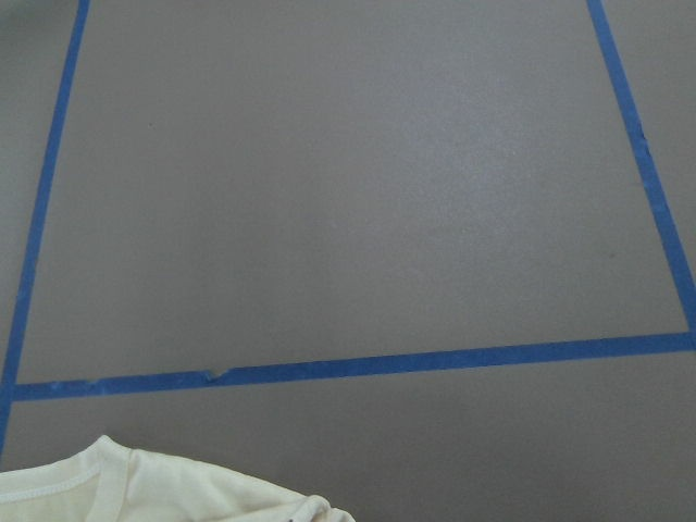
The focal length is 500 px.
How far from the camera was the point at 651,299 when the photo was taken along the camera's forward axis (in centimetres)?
27.5

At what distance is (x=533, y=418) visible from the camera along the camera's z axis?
259 mm

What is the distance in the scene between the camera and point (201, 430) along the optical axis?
0.277 m

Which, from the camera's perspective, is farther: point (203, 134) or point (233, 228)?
point (203, 134)

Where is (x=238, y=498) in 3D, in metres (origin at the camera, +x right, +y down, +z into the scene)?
(-0.057, 0.124, 0.259)

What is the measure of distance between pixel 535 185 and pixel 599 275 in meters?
0.066

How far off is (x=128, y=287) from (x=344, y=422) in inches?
6.29

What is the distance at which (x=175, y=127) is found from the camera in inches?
14.21

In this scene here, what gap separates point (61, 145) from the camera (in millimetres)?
368

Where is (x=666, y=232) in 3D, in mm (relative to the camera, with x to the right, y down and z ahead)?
(182, -16, 288)

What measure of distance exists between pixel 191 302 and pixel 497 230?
19.0 centimetres

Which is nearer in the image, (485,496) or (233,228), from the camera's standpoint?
(485,496)

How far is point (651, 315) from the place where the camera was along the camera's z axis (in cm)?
27.1

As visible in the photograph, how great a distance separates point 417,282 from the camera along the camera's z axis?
0.294 meters

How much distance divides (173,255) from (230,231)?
0.039m

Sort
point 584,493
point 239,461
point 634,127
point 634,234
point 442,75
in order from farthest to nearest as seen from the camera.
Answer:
point 442,75 > point 634,127 > point 634,234 > point 239,461 > point 584,493

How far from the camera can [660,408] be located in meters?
0.254

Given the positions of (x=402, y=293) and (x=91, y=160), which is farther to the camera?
(x=91, y=160)

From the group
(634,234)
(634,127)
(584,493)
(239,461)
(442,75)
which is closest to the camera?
(584,493)

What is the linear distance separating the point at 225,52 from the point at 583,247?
0.289 m

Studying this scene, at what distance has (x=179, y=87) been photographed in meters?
0.375

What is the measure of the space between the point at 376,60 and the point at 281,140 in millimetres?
93

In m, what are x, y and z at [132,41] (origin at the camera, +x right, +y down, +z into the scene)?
(-0.173, -0.173, 0.400)
